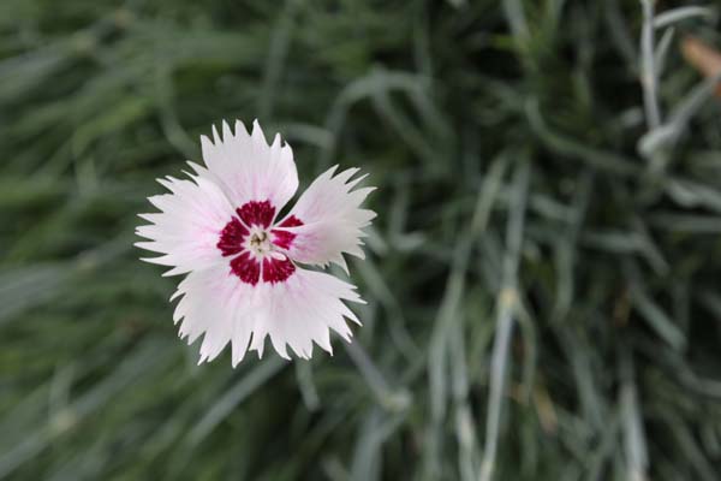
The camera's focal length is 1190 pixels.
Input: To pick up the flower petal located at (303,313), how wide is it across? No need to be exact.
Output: 15 mm
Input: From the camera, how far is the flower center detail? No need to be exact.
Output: 166 mm
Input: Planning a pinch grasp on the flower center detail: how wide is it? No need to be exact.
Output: 12 mm
